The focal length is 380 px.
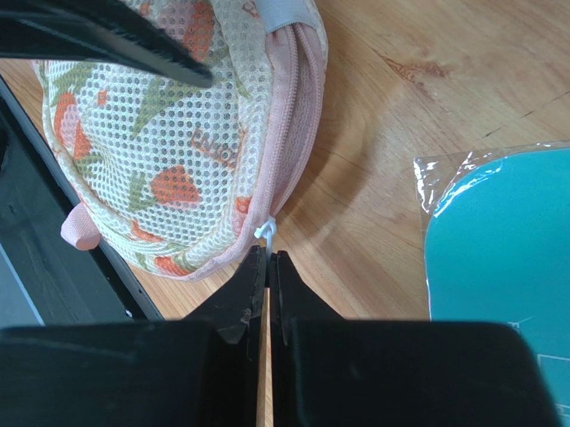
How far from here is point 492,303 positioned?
13.4 centimetres

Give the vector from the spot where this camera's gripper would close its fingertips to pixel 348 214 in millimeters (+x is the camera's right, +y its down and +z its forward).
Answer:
(32, -16, 11)

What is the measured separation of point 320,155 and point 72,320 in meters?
0.269

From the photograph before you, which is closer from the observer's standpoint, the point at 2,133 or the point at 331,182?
the point at 331,182

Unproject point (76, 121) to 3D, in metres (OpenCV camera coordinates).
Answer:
(-0.085, -0.038, 0.152)

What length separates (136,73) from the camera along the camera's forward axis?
0.138m

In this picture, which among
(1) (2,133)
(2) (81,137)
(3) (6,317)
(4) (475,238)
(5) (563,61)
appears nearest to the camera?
(5) (563,61)

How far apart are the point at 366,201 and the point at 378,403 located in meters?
0.128

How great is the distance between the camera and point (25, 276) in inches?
13.95

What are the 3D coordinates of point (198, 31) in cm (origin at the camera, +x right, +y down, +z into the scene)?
(-3.0, -6.3, 13.0)

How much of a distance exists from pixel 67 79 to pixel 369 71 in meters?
0.118

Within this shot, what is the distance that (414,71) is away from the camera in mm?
137

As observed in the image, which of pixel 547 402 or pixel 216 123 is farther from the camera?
pixel 216 123

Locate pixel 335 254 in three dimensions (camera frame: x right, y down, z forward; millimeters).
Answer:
(22, 18, 167)

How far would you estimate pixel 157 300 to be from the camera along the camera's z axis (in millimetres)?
248

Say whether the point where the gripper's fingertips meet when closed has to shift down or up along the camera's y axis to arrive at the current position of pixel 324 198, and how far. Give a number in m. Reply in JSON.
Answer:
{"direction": "up", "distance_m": 0.023}

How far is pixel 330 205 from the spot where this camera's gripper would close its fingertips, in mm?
35

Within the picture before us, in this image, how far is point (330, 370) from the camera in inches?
1.26

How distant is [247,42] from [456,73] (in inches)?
2.79

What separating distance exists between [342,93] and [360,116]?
12 millimetres

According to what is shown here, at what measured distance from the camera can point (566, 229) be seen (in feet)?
0.390

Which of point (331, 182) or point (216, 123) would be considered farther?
point (331, 182)

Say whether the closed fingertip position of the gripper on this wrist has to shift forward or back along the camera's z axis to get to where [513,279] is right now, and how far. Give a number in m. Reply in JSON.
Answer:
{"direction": "back", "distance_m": 0.020}

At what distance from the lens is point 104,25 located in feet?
0.266

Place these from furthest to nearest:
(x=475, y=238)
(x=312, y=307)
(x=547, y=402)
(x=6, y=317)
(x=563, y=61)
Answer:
(x=6, y=317) > (x=475, y=238) > (x=563, y=61) > (x=312, y=307) > (x=547, y=402)

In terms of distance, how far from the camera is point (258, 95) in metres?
0.127

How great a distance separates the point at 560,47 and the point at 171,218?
143 mm
